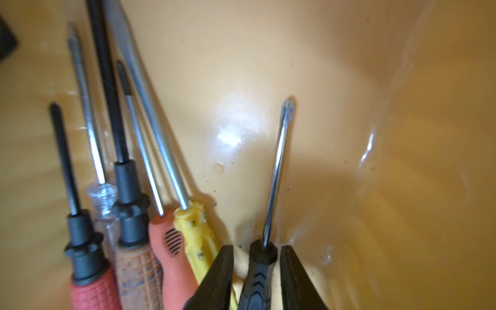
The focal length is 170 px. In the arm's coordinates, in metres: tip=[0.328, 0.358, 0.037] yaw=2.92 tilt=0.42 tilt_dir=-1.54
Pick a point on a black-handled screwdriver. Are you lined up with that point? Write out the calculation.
Black-handled screwdriver: at (258, 276)
Going straight down, the gripper lands at: (252, 249)
Gap right in the picture ≈ 0.004 m
Gap up in the picture ≈ -0.011 m
Picture right, in the arm's axes = (cos(yaw), sin(yaw)) = (cos(2.92), sin(2.92)) = (-0.976, 0.220)
Picture up, in the arm's axes = (-sin(yaw), cos(yaw)) = (-0.220, -0.976)
Move = gap right × picture right + gap up × picture up = 0.004 × (-0.976, 0.220) + (-0.011) × (-0.220, -0.976) = (-0.001, 0.012) m
Target = tip + move = (0.328, 0.358) + (-0.001, 0.012) = (0.327, 0.370) m
Distance to move = √((-0.001)² + 0.012²) = 0.012 m
Lined up (within 0.02 m)? 0.012 < 0.02, so yes
